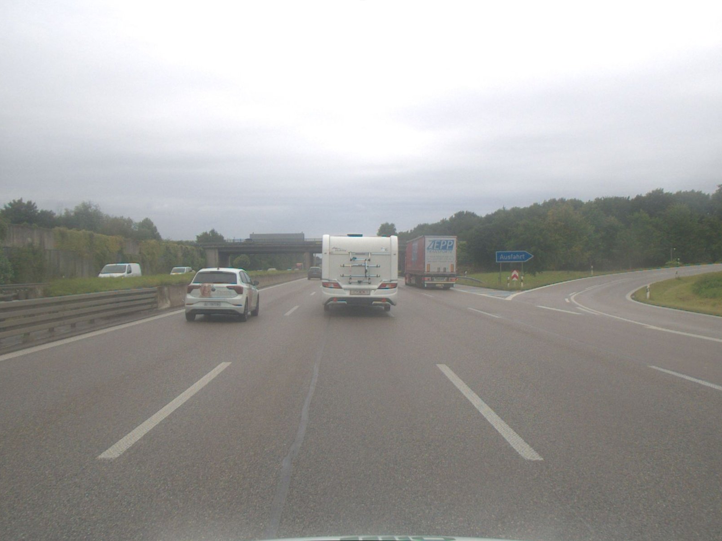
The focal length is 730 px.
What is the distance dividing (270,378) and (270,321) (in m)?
10.8

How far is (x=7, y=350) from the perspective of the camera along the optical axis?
13.1 metres

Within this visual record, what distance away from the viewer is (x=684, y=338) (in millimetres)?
16715

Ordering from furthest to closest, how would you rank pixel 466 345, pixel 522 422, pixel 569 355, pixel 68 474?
pixel 466 345
pixel 569 355
pixel 522 422
pixel 68 474

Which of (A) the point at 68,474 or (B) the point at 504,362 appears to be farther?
(B) the point at 504,362

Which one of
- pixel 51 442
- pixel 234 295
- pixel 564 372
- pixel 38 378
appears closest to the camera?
pixel 51 442

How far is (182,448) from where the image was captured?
20.5 feet

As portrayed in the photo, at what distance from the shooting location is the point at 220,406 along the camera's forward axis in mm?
8145

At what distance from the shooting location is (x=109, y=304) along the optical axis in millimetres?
20790

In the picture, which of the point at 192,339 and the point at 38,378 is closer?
the point at 38,378

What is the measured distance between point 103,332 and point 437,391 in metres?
10.3

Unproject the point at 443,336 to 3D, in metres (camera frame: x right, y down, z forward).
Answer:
(1.92, 1.45, 16.87)

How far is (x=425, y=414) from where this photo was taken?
7.76 meters

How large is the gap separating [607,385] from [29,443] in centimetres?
719

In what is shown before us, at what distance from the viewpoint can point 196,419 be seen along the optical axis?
750 centimetres

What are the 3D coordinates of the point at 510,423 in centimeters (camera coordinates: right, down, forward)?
(150, 146, 732)

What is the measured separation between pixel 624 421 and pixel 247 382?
4.87 meters

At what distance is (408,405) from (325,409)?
979 mm

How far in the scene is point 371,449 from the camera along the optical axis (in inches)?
247

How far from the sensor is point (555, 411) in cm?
807

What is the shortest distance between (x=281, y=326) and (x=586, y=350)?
8157 mm

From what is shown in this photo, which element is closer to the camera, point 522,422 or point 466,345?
point 522,422

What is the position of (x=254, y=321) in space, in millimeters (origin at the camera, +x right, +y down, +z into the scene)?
(-3056, 1400, 20969)
